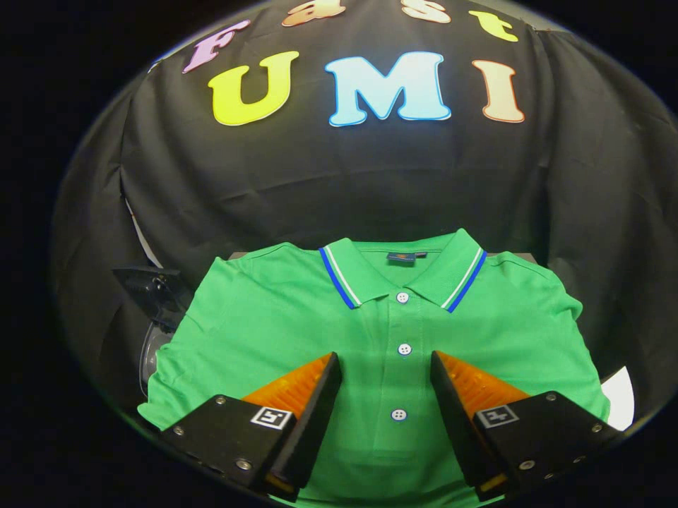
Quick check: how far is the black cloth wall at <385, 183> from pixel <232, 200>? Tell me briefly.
Straight line: 20.7 in.
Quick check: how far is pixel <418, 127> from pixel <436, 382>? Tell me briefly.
Straight line: 27.1 in.
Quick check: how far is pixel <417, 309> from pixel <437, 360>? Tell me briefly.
Straight line: 2.3 in.
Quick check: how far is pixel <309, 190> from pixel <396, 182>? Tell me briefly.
Straight line: 10.9 in.
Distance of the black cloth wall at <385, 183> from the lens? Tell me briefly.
26.6 in from the camera.
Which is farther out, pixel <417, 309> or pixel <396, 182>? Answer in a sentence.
Pixel <396, 182> sits farther back.
